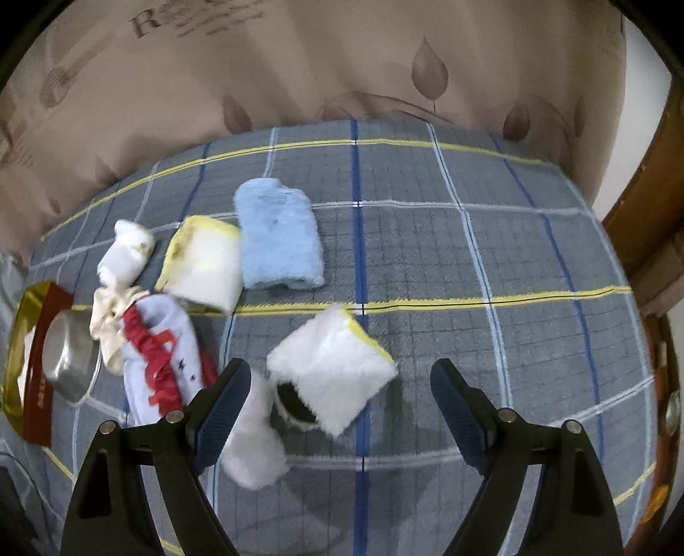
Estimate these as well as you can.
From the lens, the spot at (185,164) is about 304 mm away.
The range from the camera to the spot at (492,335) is 174 mm.
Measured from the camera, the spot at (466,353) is 171 mm away.
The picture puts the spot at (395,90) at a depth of 270 mm.
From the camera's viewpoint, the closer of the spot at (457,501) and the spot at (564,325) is the spot at (457,501).
